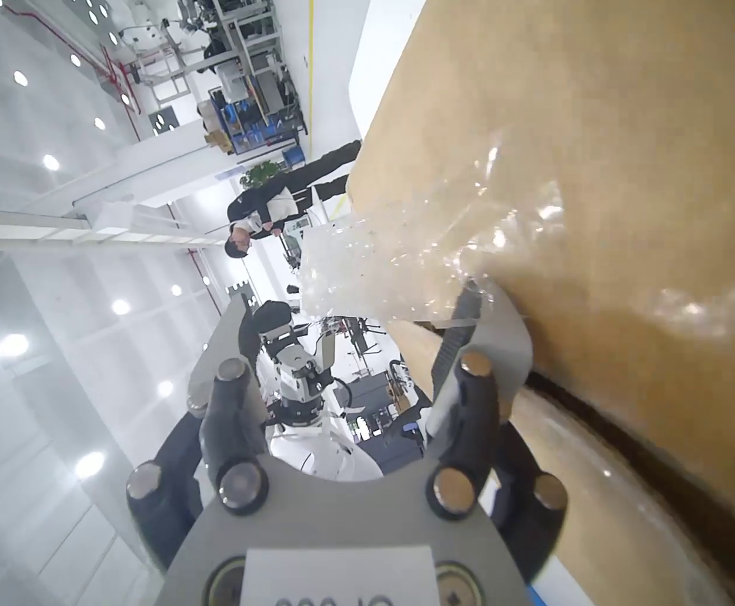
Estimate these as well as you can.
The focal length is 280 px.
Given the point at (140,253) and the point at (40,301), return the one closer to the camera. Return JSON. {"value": "point at (40,301)"}
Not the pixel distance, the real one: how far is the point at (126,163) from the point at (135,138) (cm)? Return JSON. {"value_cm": 96}
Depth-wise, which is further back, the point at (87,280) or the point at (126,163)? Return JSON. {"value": "point at (126,163)"}
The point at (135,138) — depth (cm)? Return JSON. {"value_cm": 512}
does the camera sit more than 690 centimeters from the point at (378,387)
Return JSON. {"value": false}
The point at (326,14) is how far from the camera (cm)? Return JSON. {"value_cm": 197}
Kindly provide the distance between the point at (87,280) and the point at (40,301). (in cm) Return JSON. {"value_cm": 83}
